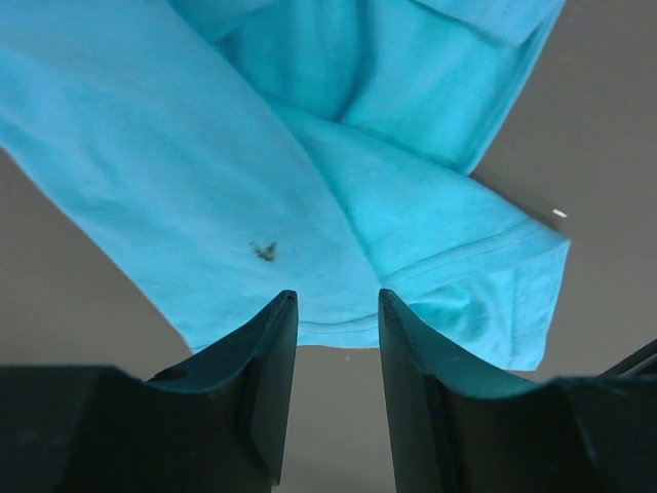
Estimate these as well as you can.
additional distance the spot at pixel (x=376, y=409) beyond the spot at pixel (x=350, y=332) = 0.06 metres
camera depth of the spot at pixel (x=614, y=206) = 0.19 metres
the spot at pixel (x=499, y=238) observed depth = 0.18 metres
range to the spot at pixel (x=92, y=193) = 0.18 metres
dist the spot at pixel (x=379, y=225) to the spot at pixel (x=376, y=409) = 0.15 metres
distant one of the spot at pixel (x=346, y=411), the spot at pixel (x=379, y=225) = the spot at pixel (x=346, y=411)
3D dist the spot at pixel (x=499, y=238) to the spot at pixel (x=346, y=411) = 0.16 metres
point-to-point distance the spot at pixel (x=350, y=332)–the spot at pixel (x=92, y=193) = 0.14 metres
